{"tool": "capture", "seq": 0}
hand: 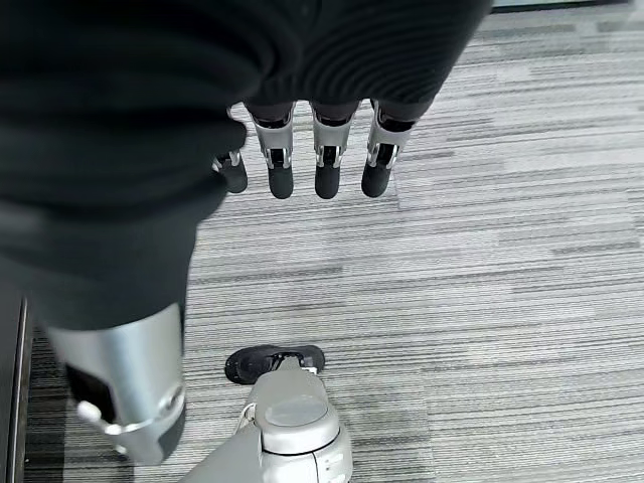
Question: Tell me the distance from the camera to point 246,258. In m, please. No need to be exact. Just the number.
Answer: 0.65

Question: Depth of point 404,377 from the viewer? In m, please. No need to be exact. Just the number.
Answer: 0.58

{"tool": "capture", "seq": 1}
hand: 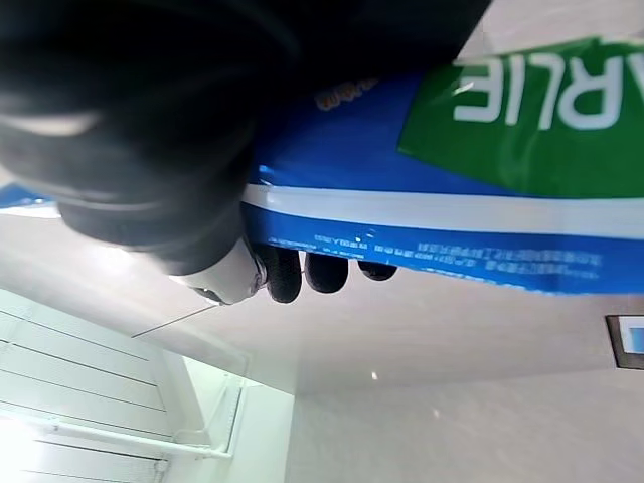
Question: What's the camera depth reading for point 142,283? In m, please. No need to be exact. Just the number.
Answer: 0.88

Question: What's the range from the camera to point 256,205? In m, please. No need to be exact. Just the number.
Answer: 0.10

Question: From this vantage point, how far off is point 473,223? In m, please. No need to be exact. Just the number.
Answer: 0.07

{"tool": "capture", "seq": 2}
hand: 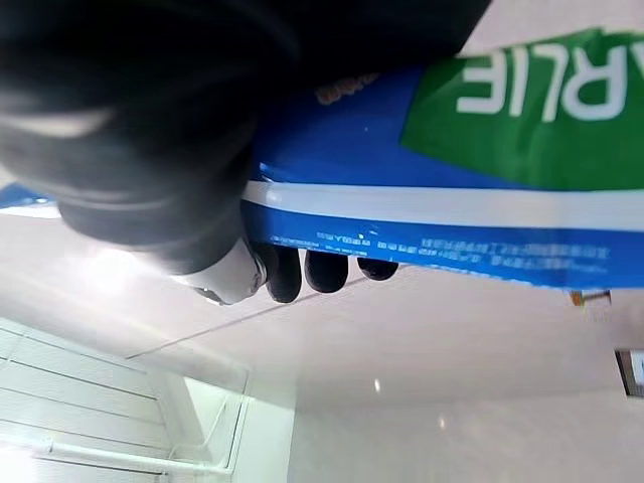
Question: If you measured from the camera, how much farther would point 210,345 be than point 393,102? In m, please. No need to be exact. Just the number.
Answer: 0.94

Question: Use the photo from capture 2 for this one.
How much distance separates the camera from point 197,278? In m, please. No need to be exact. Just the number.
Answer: 0.10

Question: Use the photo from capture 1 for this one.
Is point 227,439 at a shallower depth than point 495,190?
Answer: no

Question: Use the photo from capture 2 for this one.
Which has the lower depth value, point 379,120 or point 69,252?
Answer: point 379,120

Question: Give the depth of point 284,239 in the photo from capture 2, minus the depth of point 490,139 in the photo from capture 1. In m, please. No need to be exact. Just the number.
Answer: 0.03

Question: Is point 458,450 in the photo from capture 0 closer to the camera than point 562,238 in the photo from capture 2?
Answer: no

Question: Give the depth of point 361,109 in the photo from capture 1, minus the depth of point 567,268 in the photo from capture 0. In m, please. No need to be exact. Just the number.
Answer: -0.51

